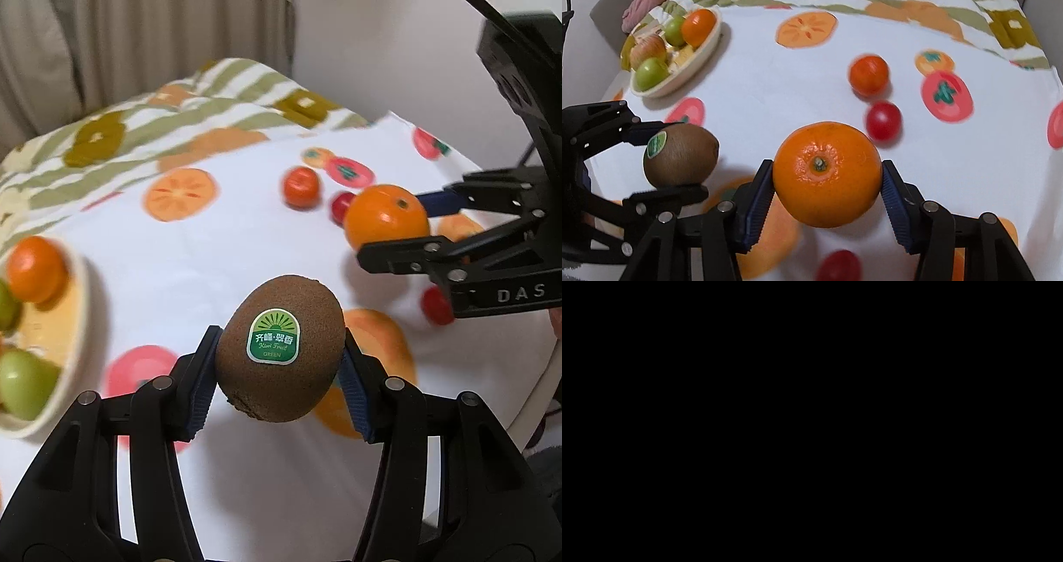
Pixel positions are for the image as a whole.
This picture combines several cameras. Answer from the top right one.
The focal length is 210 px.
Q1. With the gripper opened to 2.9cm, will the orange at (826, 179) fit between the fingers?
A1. no

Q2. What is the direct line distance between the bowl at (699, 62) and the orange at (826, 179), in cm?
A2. roughly 25.2cm

